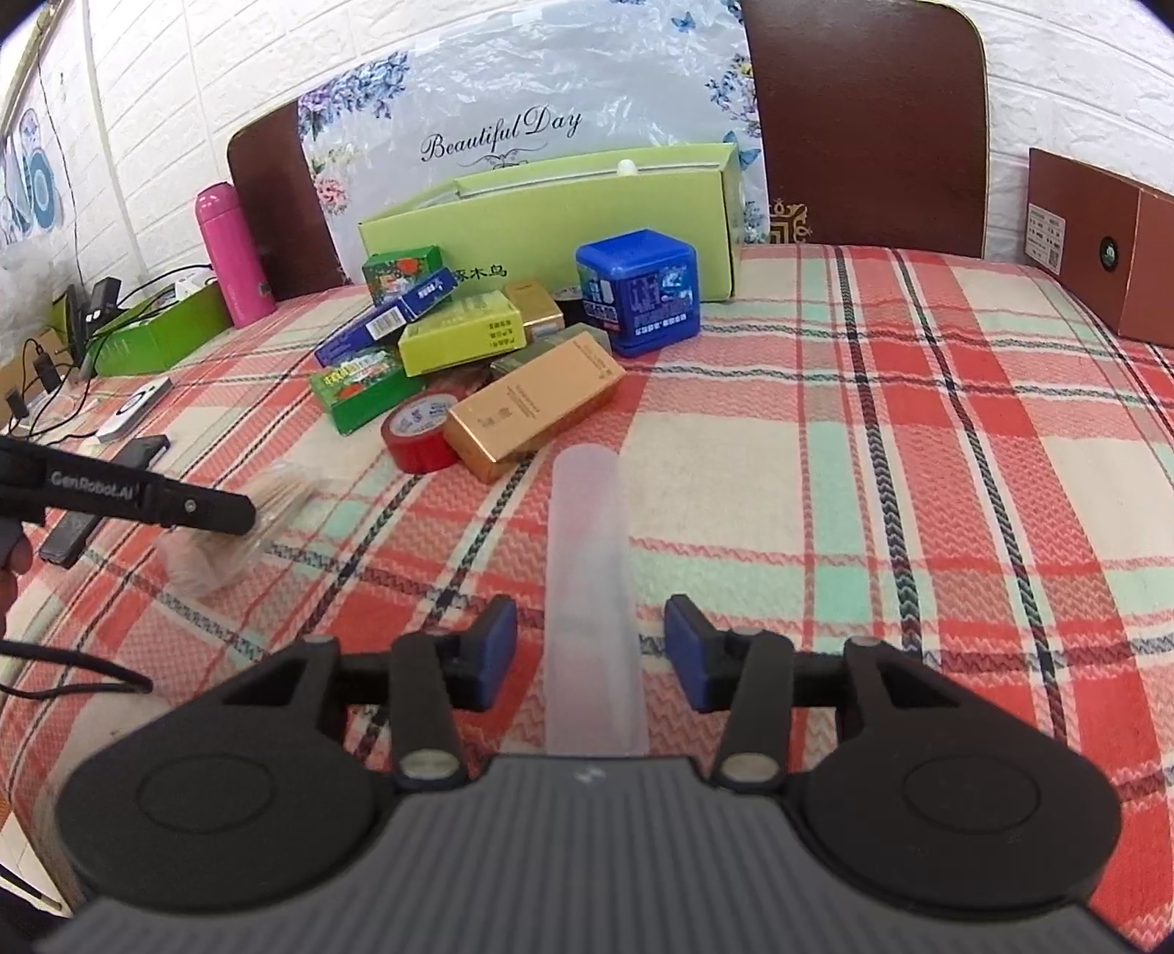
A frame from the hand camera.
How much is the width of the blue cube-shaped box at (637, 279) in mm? That'd be about 67 mm.
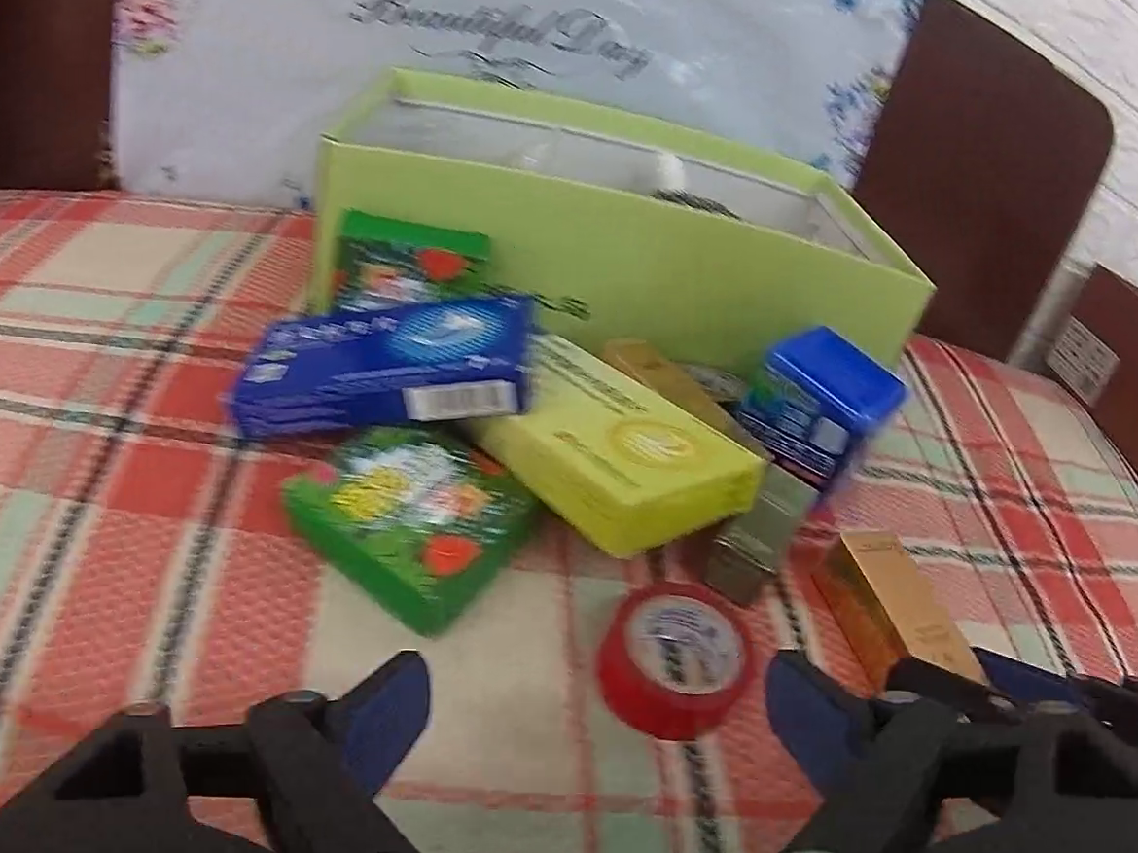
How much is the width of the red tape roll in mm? That'd be about 44 mm.
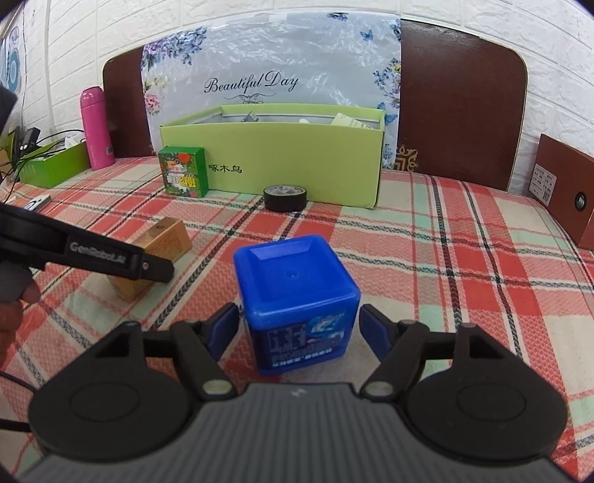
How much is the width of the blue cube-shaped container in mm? That'd be about 47 mm.
